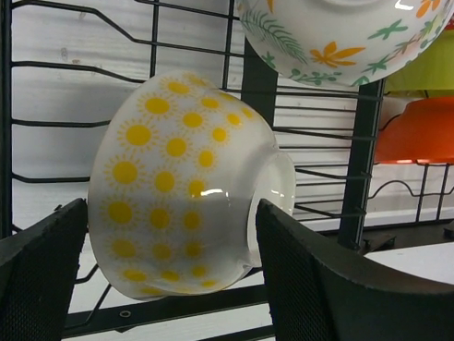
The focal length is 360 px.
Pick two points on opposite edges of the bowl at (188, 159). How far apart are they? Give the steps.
Physical size ≈ 10.3 cm
Opposite edges: (125, 295), (240, 101)
Size in pixels = sqrt((240 - 125)^2 + (295 - 101)^2) = 226 px
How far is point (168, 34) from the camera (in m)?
0.286
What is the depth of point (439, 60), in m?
0.287
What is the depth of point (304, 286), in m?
0.086
